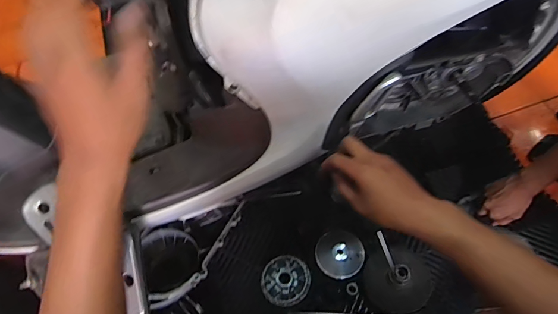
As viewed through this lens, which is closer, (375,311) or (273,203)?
(375,311)

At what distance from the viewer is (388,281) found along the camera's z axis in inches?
30.96

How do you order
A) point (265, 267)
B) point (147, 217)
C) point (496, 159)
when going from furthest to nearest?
point (496, 159) > point (265, 267) > point (147, 217)

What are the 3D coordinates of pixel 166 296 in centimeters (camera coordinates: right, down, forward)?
(-23.1, 28.6, 76.7)

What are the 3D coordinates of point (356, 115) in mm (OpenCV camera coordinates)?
(109, -58, 529)

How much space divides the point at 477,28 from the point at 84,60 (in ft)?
2.074

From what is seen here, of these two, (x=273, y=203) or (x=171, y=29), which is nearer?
(x=171, y=29)

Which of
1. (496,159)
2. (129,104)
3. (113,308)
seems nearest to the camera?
(129,104)

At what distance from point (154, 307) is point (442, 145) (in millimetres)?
764

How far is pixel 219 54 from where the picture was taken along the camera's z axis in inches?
17.92

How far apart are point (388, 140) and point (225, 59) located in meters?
0.594

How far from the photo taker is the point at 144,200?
2.001ft

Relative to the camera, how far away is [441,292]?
72.5 centimetres

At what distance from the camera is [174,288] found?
0.781 meters

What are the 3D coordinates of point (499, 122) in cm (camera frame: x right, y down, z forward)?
(61.6, -9.6, 104.5)

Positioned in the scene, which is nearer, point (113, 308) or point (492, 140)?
point (113, 308)

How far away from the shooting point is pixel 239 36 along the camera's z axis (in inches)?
16.85

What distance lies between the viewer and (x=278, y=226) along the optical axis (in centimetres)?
89.1

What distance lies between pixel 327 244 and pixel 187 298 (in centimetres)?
32.8

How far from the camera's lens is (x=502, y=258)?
0.380 m

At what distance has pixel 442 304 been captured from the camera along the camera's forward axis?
2.377 feet

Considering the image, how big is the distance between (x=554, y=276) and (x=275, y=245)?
1.940 ft

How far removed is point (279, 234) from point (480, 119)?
598 millimetres
